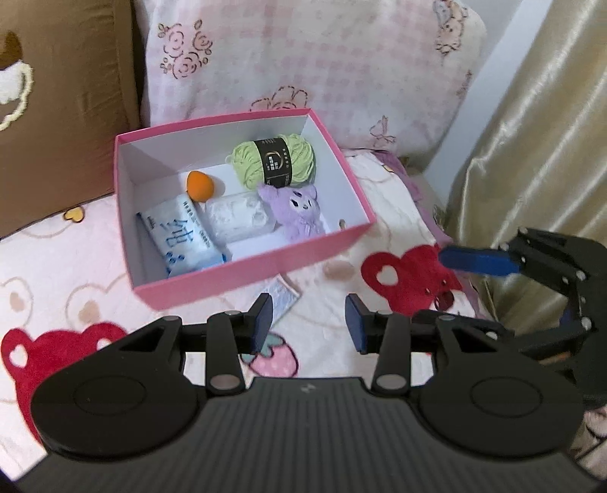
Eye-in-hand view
the spot at pixel (448, 149) depth estimate: 87 cm
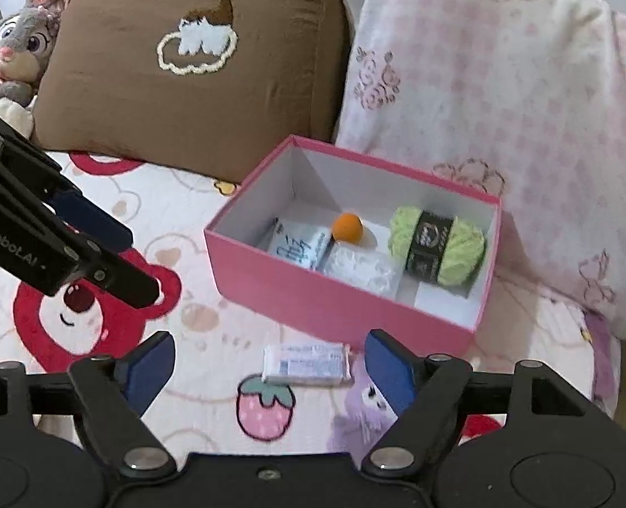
the spot at pixel (4, 344) depth estimate: 40 cm
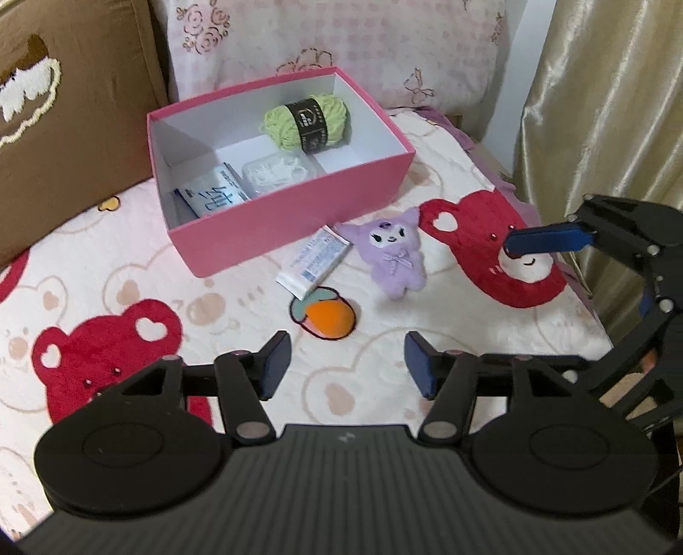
the spot at pixel (497, 72) depth estimate: 78 cm
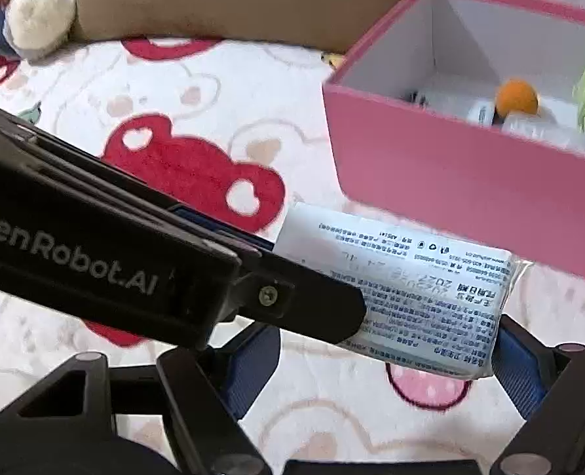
the spot at pixel (128, 261) depth estimate: 8 cm
